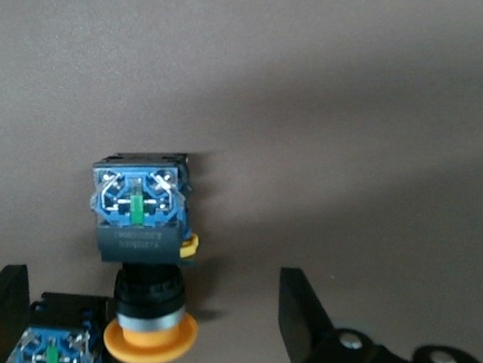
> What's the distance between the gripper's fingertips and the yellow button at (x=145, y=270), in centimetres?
~0.6 centimetres.
